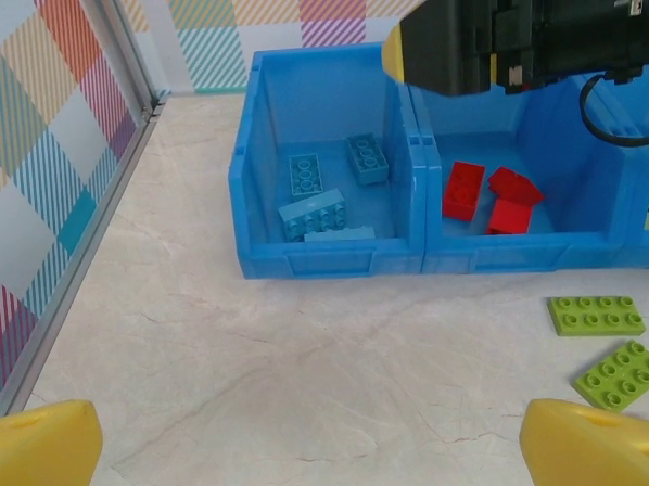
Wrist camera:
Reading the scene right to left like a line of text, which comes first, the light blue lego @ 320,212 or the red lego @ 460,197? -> The red lego.
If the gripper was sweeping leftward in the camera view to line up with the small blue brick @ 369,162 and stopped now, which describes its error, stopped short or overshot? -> Overshot.
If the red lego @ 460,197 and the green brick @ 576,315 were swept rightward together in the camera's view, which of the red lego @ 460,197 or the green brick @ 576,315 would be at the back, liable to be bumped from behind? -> The red lego.
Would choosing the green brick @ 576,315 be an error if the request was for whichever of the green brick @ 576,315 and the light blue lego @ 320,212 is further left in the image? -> Yes.
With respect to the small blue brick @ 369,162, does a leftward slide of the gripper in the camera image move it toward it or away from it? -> Away from it.
